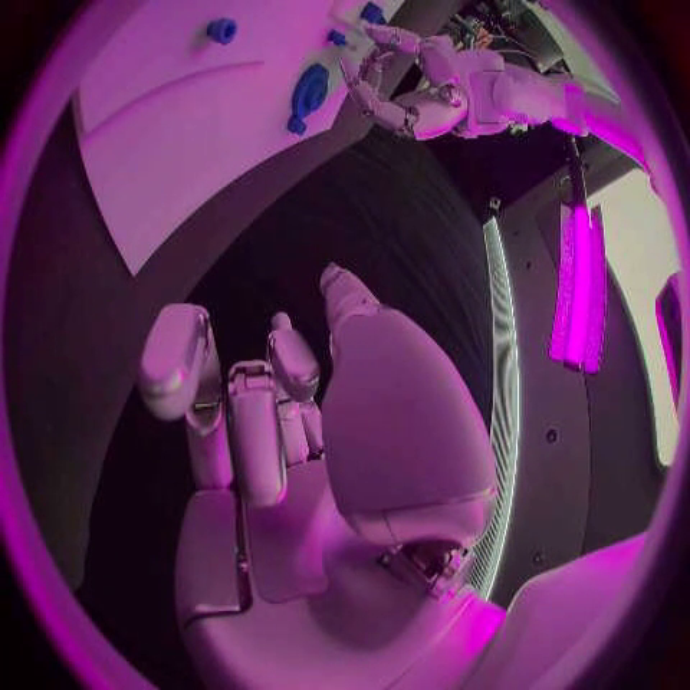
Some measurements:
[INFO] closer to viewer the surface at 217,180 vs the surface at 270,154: the surface at 217,180
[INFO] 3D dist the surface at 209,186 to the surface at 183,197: 3.3 cm
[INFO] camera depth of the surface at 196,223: 15.8 cm
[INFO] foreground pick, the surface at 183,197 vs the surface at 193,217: the surface at 183,197
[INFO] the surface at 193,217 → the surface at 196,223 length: 1.0 cm
